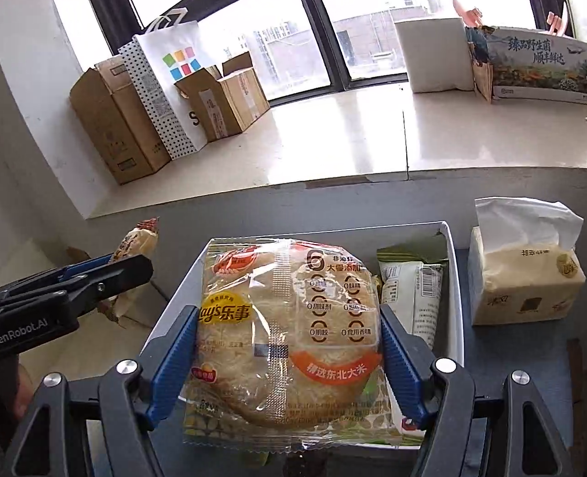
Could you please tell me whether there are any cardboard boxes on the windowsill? Yes, there are cardboard boxes on the windowsill.
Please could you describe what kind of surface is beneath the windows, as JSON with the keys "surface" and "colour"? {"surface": "windowsill", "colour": "beige"}
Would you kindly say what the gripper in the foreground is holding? A clear plastic snack package
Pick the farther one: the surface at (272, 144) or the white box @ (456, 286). the surface at (272, 144)
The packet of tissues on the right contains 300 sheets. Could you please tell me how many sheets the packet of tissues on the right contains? The packet of tissues contains 300 sheets.
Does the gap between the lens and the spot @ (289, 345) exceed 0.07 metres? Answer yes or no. yes
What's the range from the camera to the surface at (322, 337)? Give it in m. 0.097 metres
